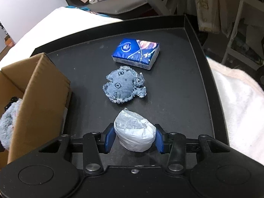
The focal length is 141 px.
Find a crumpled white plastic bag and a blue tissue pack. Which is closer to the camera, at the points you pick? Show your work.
Crumpled white plastic bag: at (135, 132), depth: about 11.6 cm
Blue tissue pack: at (136, 53), depth: about 23.3 cm
Compare the depths: 11.6 < 23.3
Closer: crumpled white plastic bag
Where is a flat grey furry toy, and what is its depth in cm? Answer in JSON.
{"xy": [124, 86], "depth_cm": 20.7}
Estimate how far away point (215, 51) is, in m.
0.72
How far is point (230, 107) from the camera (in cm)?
16.8
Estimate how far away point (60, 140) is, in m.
0.08
